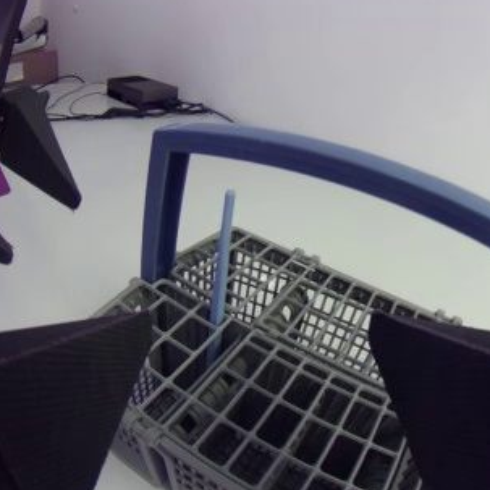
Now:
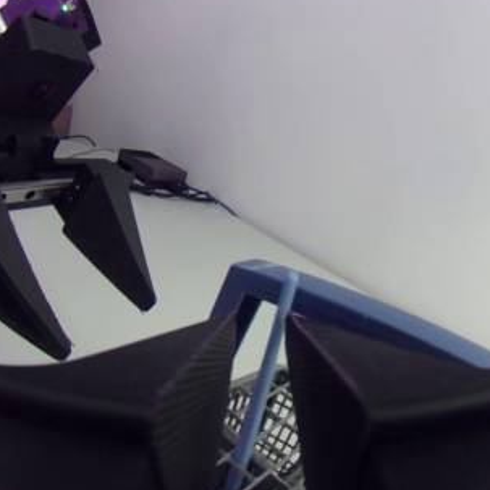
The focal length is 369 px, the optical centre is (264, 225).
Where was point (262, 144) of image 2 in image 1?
[248, 47]
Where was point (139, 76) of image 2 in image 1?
[117, 5]
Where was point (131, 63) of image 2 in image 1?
out of view
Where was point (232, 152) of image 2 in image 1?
[219, 61]
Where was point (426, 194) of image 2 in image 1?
[420, 78]
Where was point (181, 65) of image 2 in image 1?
out of view
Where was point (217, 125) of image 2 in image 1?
[200, 36]
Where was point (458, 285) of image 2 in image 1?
[464, 170]
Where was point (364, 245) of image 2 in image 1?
[364, 135]
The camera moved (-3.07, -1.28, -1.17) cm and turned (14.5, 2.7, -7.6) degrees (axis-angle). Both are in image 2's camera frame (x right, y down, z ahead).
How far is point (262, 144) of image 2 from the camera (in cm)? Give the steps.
Match in image 1: (248, 47)
Lens distortion: too large to triangulate
Depth by eye ≈ 88.6 cm
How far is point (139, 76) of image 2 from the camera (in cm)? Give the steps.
Match in image 1: (117, 5)
Lens distortion: too large to triangulate
Depth by eye ≈ 130.5 cm
